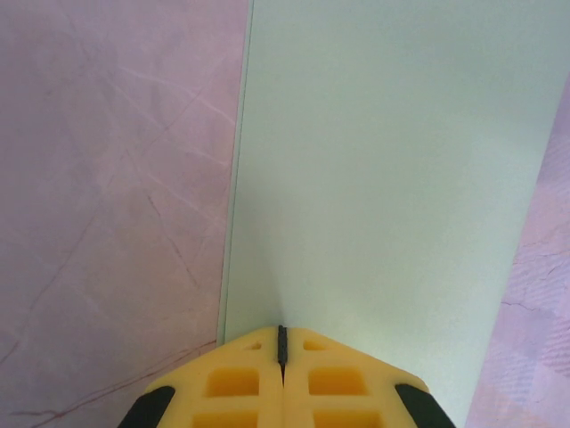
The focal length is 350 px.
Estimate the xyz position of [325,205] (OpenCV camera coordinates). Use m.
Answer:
(0.012, -0.002, 0.090)

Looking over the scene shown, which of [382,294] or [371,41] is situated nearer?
[371,41]

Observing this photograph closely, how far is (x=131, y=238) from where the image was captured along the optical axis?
0.214 feet

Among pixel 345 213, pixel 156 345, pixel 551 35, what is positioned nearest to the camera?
pixel 156 345

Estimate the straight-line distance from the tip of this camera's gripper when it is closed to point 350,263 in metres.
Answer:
0.030

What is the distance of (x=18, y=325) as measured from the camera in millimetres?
58

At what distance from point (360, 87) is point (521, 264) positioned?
0.523 ft

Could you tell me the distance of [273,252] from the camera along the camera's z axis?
8.5cm

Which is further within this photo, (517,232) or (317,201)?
(517,232)

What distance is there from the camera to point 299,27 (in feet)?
0.242

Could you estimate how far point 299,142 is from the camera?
8.1 cm

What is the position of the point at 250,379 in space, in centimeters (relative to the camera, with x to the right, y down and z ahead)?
(-0.6, 3.3, 7.0)

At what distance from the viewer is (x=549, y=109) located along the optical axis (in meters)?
0.155

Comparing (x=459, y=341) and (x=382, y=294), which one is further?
(x=459, y=341)

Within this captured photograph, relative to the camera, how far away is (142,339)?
7.2 cm

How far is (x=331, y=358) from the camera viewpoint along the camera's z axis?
0.072m

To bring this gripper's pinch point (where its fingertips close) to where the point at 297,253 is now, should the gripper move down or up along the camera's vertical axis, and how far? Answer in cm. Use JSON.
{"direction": "up", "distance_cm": 2.5}

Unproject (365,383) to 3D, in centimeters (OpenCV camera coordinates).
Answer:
(1.6, 3.1, 6.4)

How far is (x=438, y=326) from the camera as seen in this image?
14.5cm

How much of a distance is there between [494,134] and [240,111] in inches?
4.29

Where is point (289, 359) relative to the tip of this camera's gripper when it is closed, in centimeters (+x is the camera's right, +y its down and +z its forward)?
(0.1, -0.6, -2.1)

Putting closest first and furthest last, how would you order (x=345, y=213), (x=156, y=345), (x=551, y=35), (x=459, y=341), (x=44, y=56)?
(x=44, y=56), (x=156, y=345), (x=345, y=213), (x=551, y=35), (x=459, y=341)

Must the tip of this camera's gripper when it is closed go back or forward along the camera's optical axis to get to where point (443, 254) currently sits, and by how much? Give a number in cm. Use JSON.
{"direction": "forward", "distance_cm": 3.8}

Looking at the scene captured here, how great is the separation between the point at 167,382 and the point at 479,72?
0.420 ft

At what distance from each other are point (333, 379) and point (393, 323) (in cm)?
6.0

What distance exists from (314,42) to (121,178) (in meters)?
0.050
